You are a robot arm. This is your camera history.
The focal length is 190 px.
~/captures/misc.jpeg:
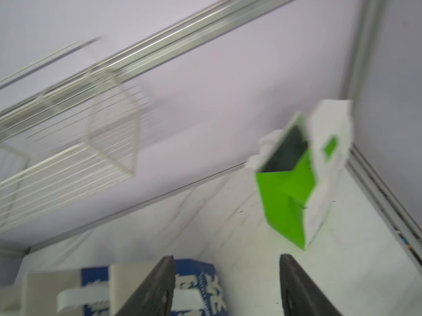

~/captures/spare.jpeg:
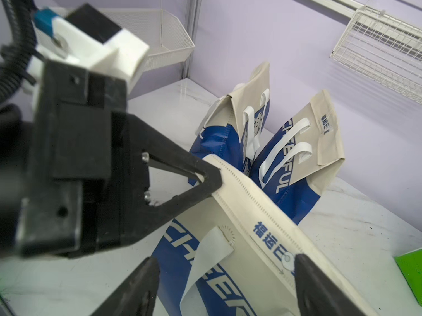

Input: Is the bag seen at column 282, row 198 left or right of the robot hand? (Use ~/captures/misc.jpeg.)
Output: right
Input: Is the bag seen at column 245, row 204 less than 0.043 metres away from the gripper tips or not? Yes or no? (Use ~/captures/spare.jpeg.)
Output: no
